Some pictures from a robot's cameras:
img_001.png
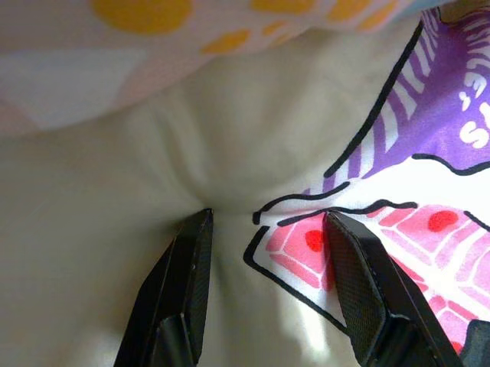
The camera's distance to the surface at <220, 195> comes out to 0.102 meters.
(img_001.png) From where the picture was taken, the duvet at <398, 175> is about 0.108 meters away.
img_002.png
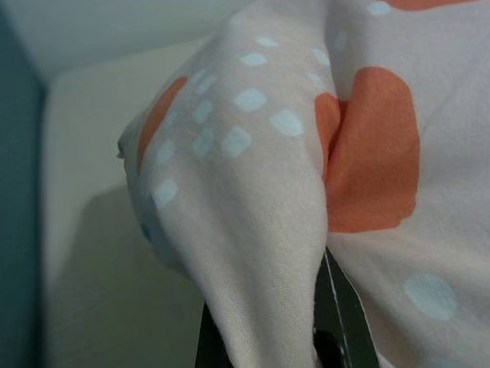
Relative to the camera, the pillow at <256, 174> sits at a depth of 0.076 meters.
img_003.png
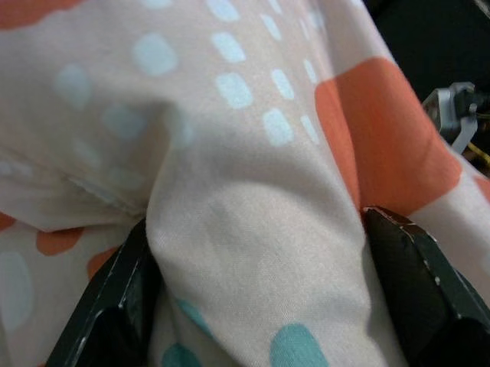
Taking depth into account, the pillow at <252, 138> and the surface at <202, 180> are 0.015 meters apart.
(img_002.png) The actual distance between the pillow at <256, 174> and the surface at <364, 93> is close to 0.049 meters.
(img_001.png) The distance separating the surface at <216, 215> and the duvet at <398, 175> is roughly 0.065 meters.
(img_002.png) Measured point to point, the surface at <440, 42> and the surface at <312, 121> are 0.055 meters apart.
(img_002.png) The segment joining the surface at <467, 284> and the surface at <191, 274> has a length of 0.062 meters.
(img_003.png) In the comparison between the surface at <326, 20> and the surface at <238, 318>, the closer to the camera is the surface at <238, 318>.
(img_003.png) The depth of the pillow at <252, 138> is 0.070 meters.
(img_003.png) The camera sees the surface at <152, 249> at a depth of 0.072 meters.
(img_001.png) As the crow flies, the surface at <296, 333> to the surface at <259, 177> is 0.053 meters.
